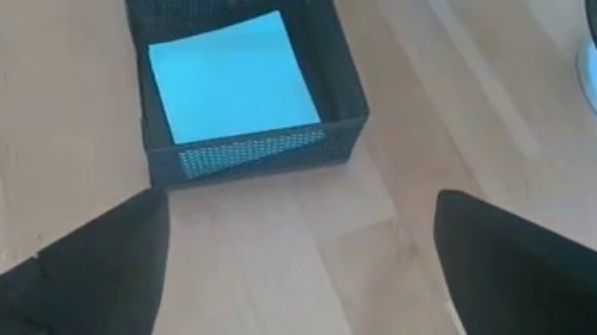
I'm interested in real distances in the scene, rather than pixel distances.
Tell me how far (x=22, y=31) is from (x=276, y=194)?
0.178 meters

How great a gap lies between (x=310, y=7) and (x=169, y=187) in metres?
0.124

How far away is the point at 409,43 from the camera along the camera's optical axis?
335mm

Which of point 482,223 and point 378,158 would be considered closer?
point 482,223

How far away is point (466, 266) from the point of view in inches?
3.82

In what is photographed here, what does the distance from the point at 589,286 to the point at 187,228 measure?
0.223 meters

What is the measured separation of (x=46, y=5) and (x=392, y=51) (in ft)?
0.689

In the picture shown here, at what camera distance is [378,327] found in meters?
0.267

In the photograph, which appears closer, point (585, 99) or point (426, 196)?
point (426, 196)

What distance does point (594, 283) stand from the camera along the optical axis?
72 mm

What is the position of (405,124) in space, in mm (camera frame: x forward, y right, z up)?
(312, 59, 24)

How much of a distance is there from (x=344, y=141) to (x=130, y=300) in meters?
0.202

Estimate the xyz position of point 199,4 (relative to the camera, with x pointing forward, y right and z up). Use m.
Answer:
(0.297, -0.055, 0.090)

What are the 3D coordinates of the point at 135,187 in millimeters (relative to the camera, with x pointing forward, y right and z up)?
(278, -84, -10)

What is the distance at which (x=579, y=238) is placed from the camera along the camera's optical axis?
0.976 ft

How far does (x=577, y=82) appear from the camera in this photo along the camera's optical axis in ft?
1.106

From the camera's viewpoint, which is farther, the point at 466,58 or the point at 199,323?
the point at 466,58

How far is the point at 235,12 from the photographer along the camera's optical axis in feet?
1.020

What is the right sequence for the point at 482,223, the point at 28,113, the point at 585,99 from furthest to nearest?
the point at 585,99, the point at 28,113, the point at 482,223

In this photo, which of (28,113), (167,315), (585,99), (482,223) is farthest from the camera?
(585,99)

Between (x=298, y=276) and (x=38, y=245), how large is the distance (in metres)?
0.127

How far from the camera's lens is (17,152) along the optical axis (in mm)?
278

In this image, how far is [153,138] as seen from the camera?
11.22 inches
